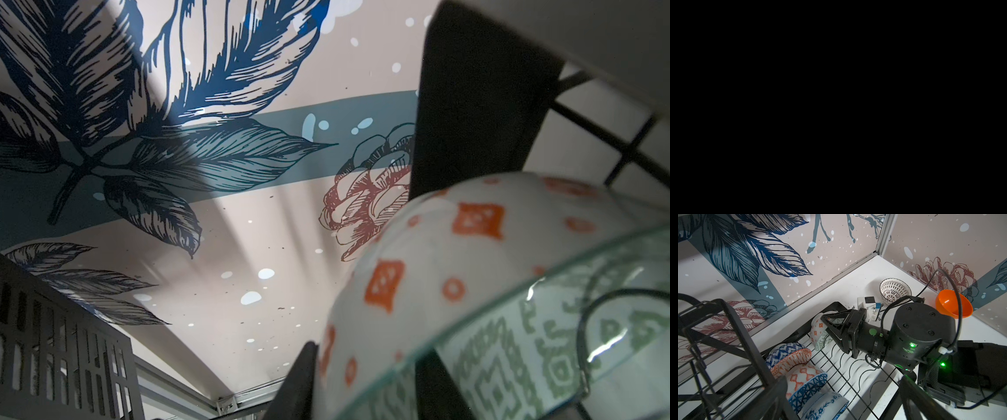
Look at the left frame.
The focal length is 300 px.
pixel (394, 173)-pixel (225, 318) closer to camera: Pixel (394, 173)
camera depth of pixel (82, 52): 218 millimetres
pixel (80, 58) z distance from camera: 221 millimetres
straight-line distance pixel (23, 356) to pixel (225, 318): 277 millimetres
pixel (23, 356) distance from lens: 241 millimetres
